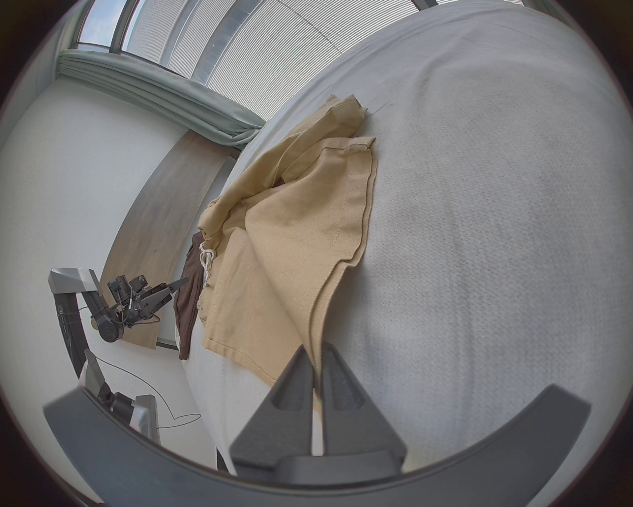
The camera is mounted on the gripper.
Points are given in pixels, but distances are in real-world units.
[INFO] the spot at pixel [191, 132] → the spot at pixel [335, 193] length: 152.3 cm
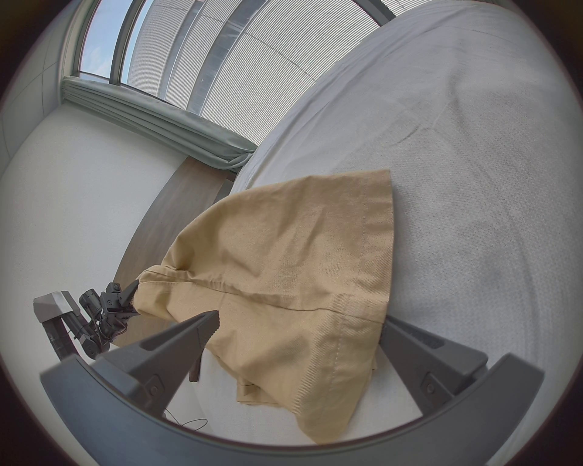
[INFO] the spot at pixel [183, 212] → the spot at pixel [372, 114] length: 115.6 cm
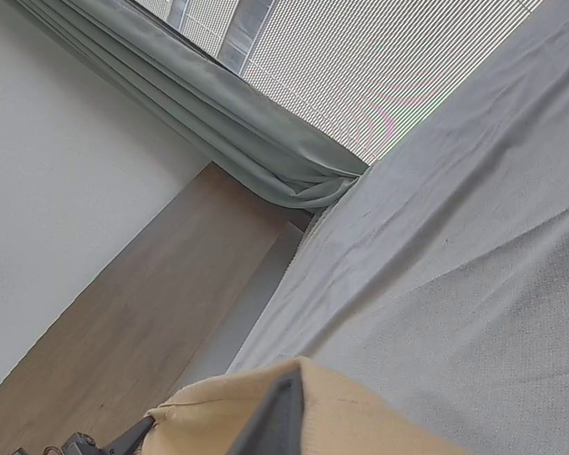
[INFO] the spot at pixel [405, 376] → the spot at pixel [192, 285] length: 92.5 cm
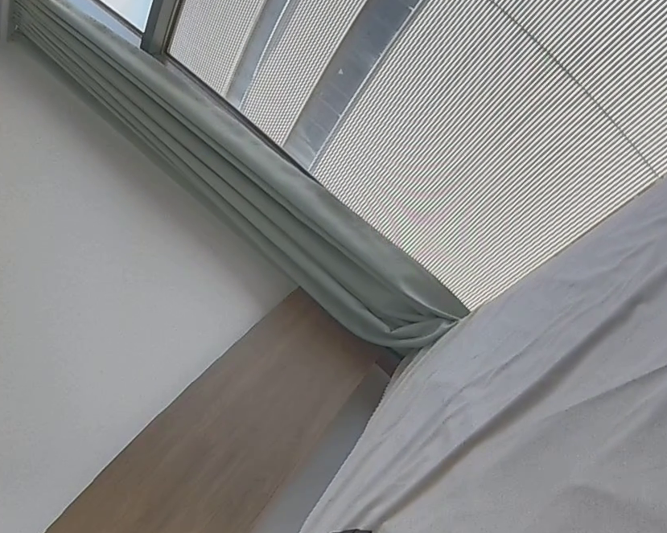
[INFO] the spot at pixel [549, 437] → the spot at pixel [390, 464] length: 44.2 cm
